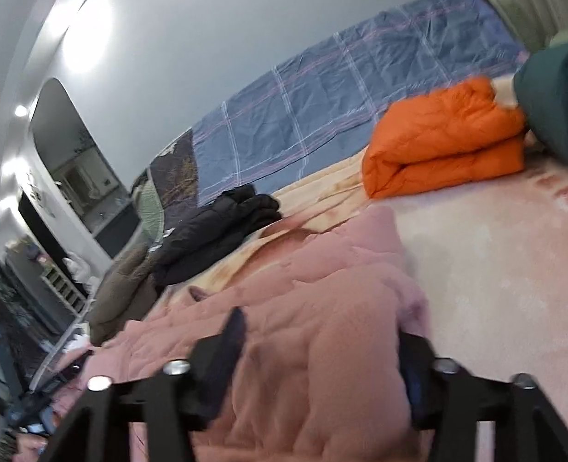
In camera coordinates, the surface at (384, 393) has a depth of 76 mm.
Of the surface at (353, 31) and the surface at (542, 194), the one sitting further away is the surface at (353, 31).
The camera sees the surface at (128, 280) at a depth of 560 mm.
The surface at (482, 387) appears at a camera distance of 62 mm.
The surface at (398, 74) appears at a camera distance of 882 mm.
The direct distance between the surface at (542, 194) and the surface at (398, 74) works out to 895 mm.
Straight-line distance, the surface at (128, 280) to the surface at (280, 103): 928 mm.
